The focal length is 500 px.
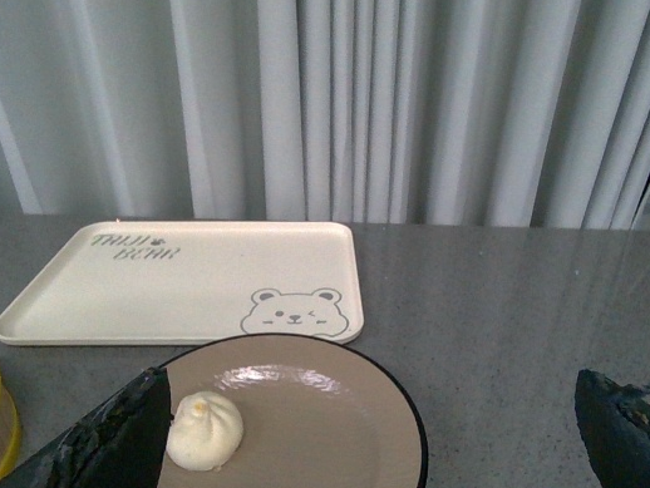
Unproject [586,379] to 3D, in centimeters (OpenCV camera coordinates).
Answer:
(5.1, 2.7, 9.6)

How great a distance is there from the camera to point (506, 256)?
663mm

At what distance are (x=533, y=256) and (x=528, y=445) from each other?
1.107ft

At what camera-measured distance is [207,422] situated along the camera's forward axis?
33.5 cm

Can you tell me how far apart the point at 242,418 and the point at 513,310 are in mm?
327

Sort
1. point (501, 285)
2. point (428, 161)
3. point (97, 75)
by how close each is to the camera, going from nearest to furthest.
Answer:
point (501, 285) < point (97, 75) < point (428, 161)

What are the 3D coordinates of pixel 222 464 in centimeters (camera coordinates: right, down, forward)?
(-7.1, 15.4, 34.0)

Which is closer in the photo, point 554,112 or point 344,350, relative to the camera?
point 344,350

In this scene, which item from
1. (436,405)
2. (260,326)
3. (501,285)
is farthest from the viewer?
(501,285)

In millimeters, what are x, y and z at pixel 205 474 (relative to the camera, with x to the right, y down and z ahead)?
(-83, 160, 336)

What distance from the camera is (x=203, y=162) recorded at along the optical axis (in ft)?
2.302

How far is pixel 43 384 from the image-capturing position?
0.433 metres

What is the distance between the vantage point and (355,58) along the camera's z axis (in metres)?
0.631

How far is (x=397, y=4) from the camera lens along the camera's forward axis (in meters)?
0.595

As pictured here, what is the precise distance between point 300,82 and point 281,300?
28.8cm

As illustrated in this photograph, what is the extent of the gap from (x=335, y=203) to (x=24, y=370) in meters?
0.447

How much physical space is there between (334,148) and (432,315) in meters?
0.278

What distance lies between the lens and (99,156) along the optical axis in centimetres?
74.3

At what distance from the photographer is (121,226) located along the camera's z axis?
0.722 m

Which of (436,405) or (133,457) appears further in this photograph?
(436,405)

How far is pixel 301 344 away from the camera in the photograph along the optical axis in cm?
41.8

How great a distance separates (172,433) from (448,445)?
208 mm

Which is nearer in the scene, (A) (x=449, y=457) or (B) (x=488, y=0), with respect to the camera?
(A) (x=449, y=457)
